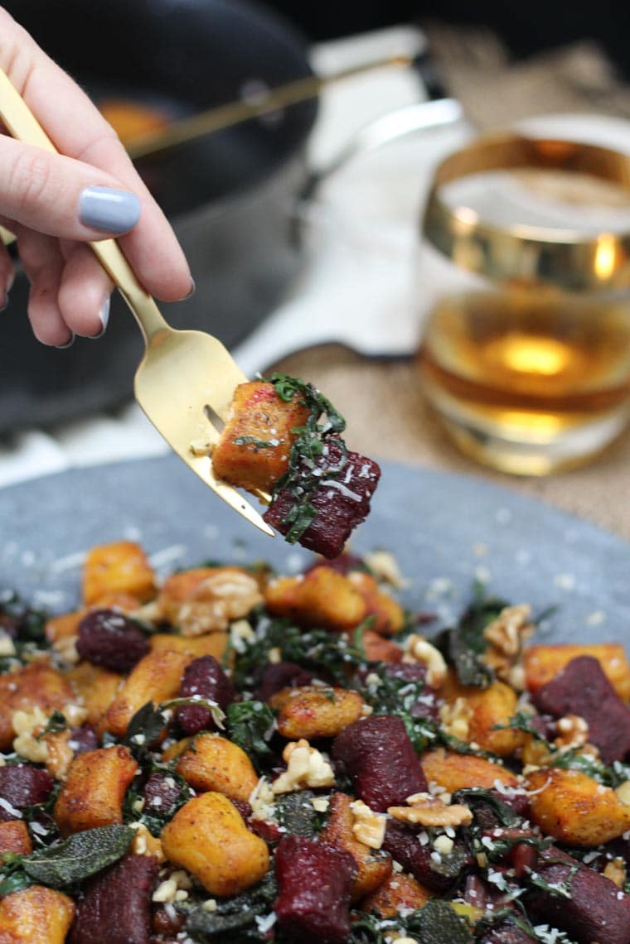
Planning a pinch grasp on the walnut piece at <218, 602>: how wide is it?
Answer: ~1.5 centimetres
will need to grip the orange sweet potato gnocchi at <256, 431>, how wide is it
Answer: ~1.7 centimetres
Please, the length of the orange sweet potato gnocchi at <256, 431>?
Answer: ~2.5 centimetres
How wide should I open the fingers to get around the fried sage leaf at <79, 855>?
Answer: ~1.1 centimetres
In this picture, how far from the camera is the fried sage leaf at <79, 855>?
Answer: ~40.1 centimetres
